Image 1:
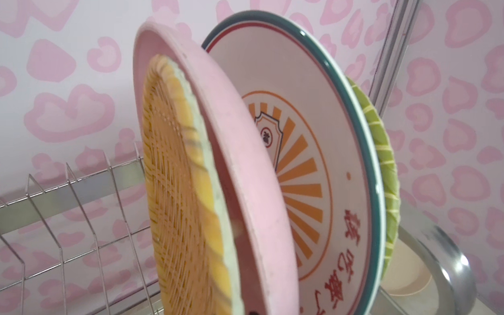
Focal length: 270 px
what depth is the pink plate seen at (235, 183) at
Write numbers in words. Eighty-five millimetres
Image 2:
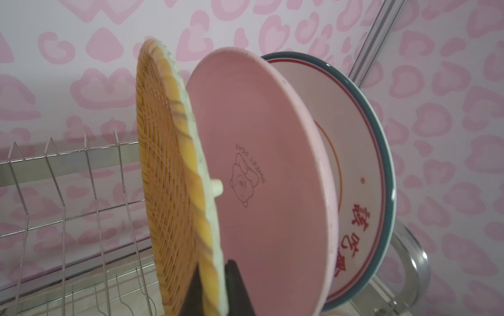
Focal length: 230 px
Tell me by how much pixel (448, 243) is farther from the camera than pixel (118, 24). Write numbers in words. Three hundred twenty-seven millimetres
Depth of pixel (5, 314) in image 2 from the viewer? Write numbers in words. Three hundred thirty-five millimetres
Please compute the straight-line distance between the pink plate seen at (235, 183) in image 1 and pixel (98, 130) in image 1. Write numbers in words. Three hundred forty-six millimetres
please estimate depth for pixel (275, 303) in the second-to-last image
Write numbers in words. Eighty-six millimetres
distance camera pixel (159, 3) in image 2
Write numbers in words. Two hundred ninety-nine millimetres
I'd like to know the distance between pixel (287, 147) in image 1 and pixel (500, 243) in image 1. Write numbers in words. Six hundred thirty-two millimetres
